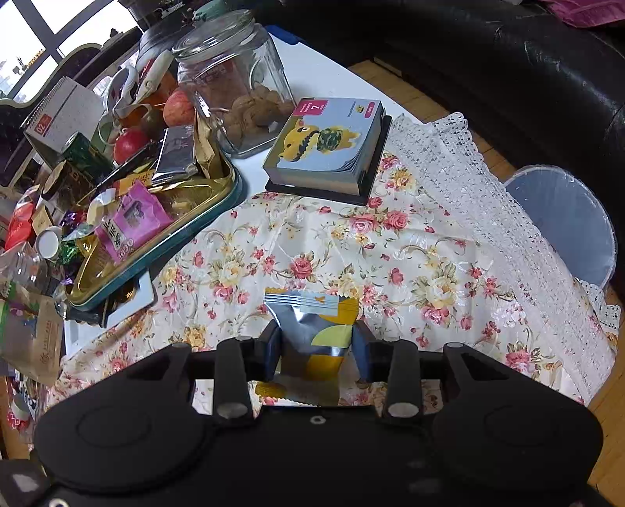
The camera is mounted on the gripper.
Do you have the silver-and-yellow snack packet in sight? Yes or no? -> yes
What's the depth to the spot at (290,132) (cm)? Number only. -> 32.4
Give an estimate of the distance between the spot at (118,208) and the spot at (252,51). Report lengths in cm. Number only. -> 24.1
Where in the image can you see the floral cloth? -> (391,254)
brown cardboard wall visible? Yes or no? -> no
